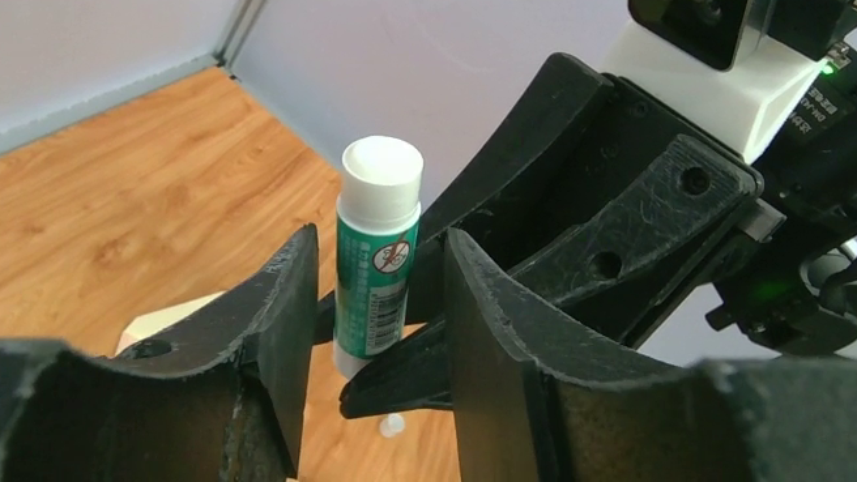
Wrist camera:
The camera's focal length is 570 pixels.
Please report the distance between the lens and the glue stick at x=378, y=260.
Approximately 13.6 centimeters.

